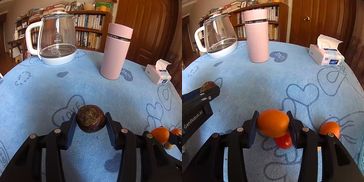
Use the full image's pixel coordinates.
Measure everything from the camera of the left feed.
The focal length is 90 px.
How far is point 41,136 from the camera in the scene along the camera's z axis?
69 mm

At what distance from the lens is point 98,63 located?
310 mm

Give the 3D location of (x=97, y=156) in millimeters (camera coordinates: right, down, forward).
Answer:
(11, 105, 108)

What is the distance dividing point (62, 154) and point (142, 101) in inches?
8.76

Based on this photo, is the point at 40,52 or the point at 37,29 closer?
the point at 40,52

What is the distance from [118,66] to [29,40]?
12.77 inches

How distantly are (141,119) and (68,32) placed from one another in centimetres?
33.7

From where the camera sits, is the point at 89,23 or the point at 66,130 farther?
the point at 89,23

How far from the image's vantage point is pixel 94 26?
85.1cm

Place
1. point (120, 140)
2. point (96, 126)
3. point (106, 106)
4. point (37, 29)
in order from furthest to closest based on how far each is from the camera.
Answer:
point (37, 29) → point (106, 106) → point (96, 126) → point (120, 140)

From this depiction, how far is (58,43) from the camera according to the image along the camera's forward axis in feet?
0.787

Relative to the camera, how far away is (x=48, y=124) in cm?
13.5

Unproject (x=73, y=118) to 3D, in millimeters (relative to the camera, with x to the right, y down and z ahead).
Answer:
(-22, 35, 105)

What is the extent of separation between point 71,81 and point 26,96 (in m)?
0.124

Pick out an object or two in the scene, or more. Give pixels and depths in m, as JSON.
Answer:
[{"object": "dark fruit", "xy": [90, 119], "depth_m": 0.103}, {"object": "kettle", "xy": [58, 40], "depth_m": 0.236}]

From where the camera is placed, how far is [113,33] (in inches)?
6.56

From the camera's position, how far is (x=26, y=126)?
0.119 m

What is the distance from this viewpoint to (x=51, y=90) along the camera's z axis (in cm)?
19.0
